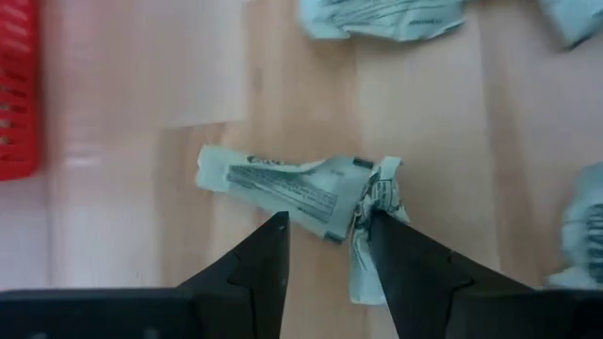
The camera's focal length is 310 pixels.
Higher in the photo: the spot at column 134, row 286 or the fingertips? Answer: the fingertips
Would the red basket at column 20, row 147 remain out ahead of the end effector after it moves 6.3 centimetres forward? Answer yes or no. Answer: no
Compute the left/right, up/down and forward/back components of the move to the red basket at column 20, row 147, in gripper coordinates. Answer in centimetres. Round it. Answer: 13 centimetres left, then 2 centimetres up, then 3 centimetres forward
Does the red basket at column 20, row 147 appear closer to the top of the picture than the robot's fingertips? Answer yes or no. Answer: yes
